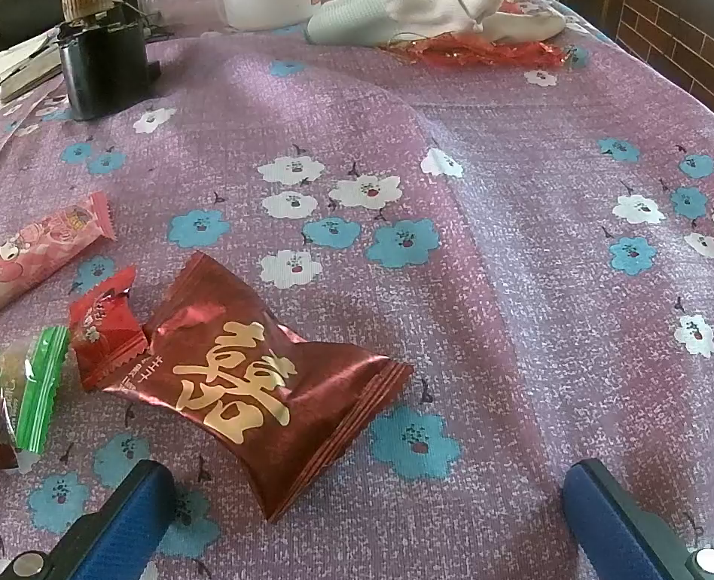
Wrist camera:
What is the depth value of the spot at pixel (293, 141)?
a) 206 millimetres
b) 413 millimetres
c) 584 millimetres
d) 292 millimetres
a
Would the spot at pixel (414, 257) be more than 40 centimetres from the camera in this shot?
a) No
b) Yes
a
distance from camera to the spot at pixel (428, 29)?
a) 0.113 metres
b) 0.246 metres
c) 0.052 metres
b
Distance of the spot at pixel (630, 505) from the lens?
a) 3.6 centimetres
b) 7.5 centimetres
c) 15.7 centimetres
b
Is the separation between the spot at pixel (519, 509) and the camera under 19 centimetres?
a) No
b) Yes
b
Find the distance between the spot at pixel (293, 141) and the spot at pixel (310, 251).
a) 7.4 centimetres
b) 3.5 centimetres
a
